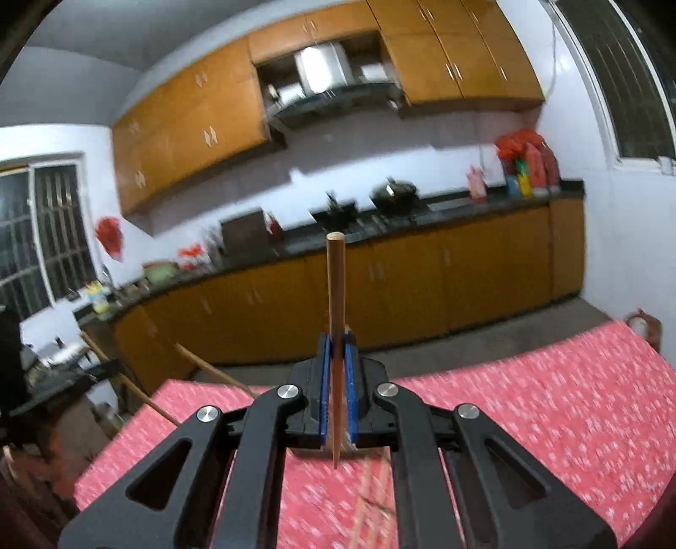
<question>Of the two, point 233,142 and point 362,90, which one is farther back?</question>
<answer>point 233,142</answer>
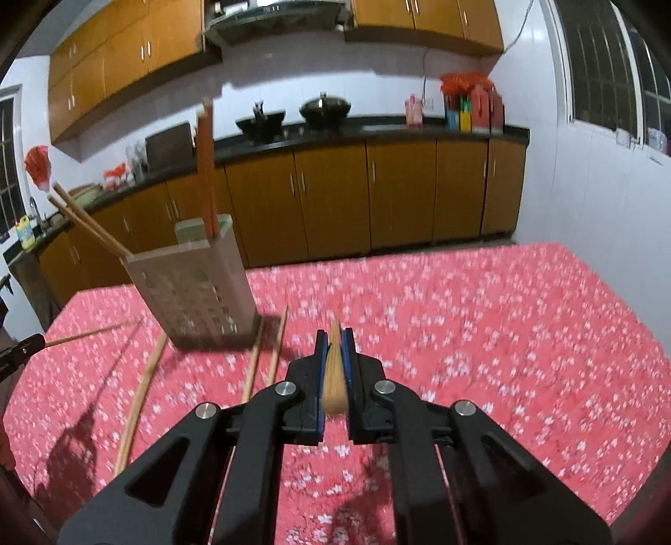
<question>Of the two, point 257,317 and point 308,94, which one is farther back?</question>
<answer>point 308,94</answer>
